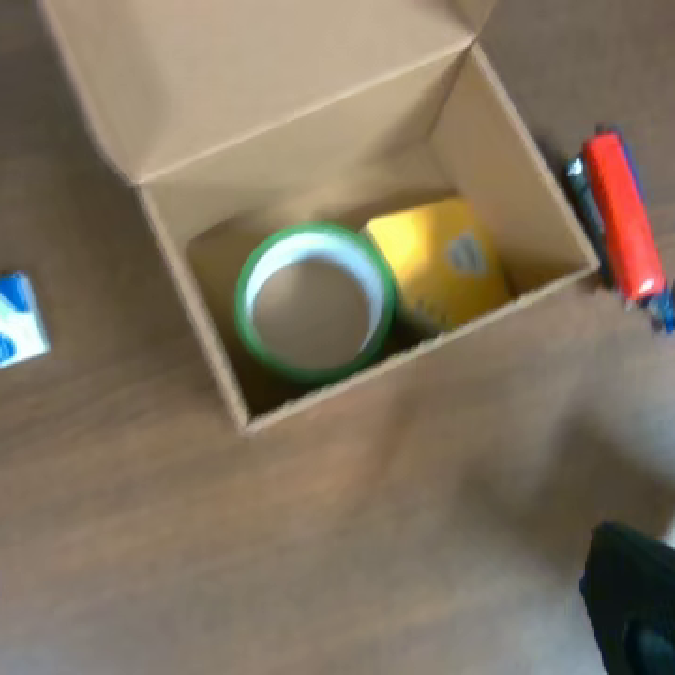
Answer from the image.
Putting the eraser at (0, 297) into the spot the tape roll currently occupies means moving it which way in the image, left or right?
right
For someone standing in front of the camera and facing it, is the eraser to their right or left?
right
